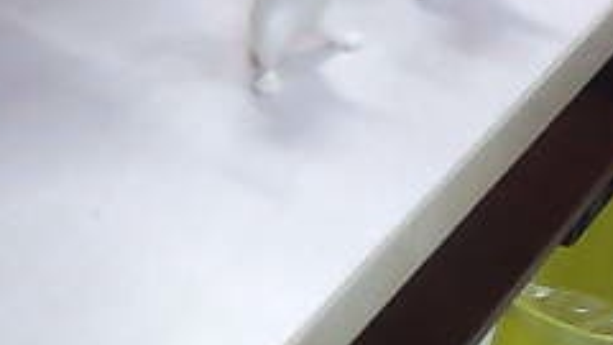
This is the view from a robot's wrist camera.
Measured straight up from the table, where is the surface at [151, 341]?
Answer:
It's 0 mm up.
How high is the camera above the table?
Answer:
It's 184 mm up.
